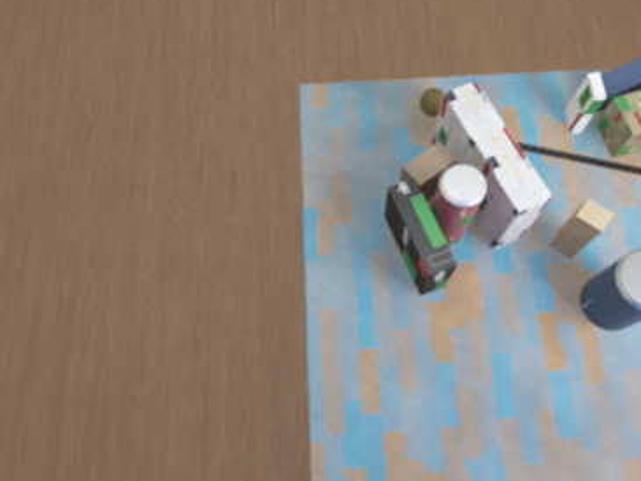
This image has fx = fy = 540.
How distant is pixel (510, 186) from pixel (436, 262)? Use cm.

12.0

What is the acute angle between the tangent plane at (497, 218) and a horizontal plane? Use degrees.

90

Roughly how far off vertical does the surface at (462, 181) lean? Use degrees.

90

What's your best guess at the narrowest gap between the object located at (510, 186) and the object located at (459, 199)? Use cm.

1.4

